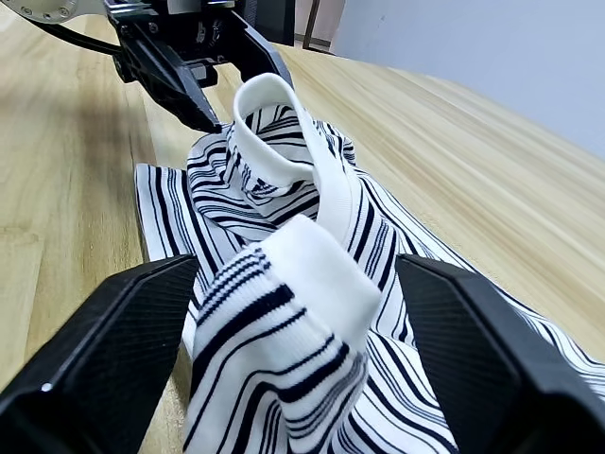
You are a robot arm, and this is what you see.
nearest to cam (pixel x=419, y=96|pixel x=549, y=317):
pixel x=549, y=317
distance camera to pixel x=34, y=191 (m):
0.175
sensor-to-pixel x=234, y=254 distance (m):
0.169
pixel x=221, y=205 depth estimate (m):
0.192
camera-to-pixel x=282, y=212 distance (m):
0.182
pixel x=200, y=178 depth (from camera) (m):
0.207
